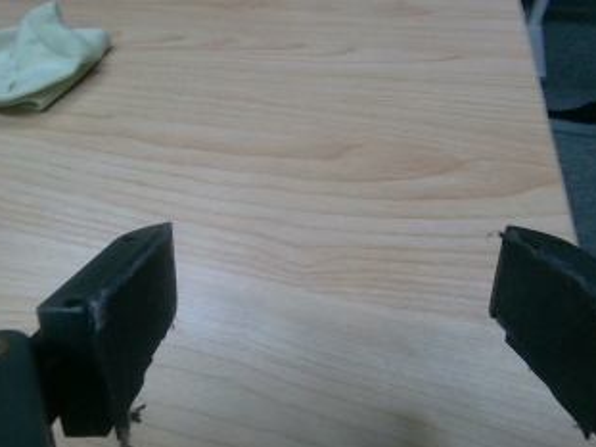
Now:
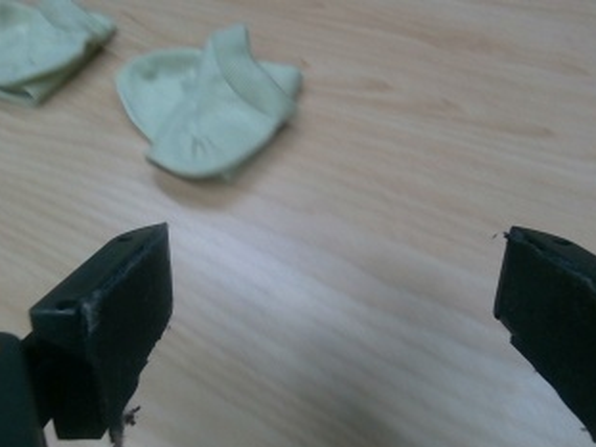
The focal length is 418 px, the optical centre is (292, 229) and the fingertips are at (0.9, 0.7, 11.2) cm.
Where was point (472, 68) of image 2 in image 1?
[250, 17]
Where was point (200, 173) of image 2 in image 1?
[11, 98]
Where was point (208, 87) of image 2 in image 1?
[25, 48]
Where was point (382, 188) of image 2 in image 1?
[169, 94]
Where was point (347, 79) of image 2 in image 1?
[151, 37]
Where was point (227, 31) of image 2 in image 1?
[39, 7]
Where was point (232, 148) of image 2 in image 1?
[42, 80]
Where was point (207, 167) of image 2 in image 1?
[17, 93]
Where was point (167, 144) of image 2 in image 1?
out of view
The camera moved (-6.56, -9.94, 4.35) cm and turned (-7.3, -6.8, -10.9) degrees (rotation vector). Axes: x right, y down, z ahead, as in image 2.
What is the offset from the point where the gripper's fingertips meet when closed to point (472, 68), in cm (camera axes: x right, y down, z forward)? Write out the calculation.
In image 1: (250, 17)
Lens distortion: small
Without the rotation = (250, 17) rotated by (7.3, 6.8, 10.9) degrees = (348, -55)
Disparity in x = 348 - 472 = -124 px
Pixels from centre = 348 - 292 = 56 px
Depth = (focal length × move right - pixels from centre × move ahead) / disparity = (418 × (-6.56) - 56 × 4.35) / (-124) = (-2742.08 - 243.6) / (-124) = -2985.68 / (-124) = 24.1 cm
Right of the camera ≈ 10.4 cm
Down from the camera ≈ -9.4 cm
Offset = (right, down, depth) - fingertips = (10.4, -9.4, 24.1) - (0.9, 0.7, 11.2) = (9.5, -10.1, 12.9) cm
Between the fingers? no
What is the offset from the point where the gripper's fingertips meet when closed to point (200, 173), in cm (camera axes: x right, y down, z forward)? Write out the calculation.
In image 1: (11, 98)
Lens distortion: small
Without the rotation = (11, 98) rotated by (7.3, 6.8, 10.9) degrees = (98, 1)
Disparity in y = 1 - 173 = -172 px
Pixels from centre = 1 - 229 = -228 px
Depth = (focal length × move down - pixels from centre × move ahead) / disparity = (418 × (-9.94) - (-228) × 4.35) / (-172) = (-4154.92 - (-991.8)) / (-172) = -3163.12 / (-172) = 18.4 cm
Right of the camera = (x - centre x) × depth / focal length = (200 - 292) × 18.4 / 418 = -4.0 cm
Down from the camera = (y - centre y) × depth / focal length = (173 - 229) × 18.4 / 418 = -2.5 cm
Offset = (right, down, depth) - fingertips = (-4.0, -2.5, 18.4) - (0.9, 0.7, 11.2) = (-4.9, -3.2, 7.2) cm
Between the fingers? no
